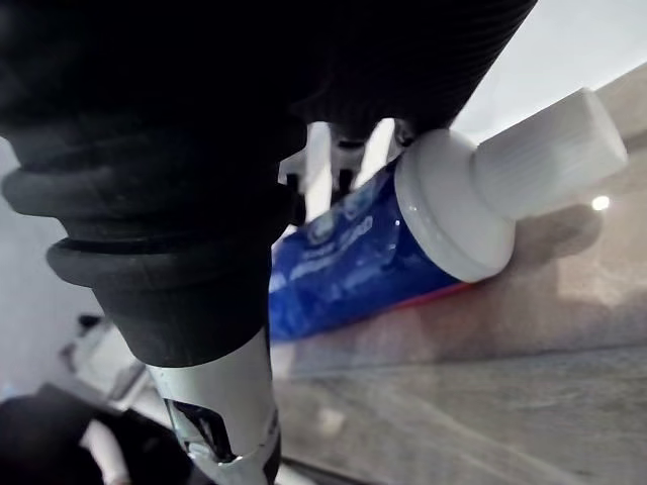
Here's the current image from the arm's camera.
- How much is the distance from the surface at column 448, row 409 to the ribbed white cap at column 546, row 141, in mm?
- 96 mm
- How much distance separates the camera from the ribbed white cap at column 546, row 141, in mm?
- 79 mm
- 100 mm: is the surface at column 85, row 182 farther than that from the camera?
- No
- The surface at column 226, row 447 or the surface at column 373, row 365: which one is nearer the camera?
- The surface at column 226, row 447
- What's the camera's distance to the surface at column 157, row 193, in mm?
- 52 mm
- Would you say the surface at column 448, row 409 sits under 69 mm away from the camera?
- No
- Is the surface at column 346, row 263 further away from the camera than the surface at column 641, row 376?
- Yes
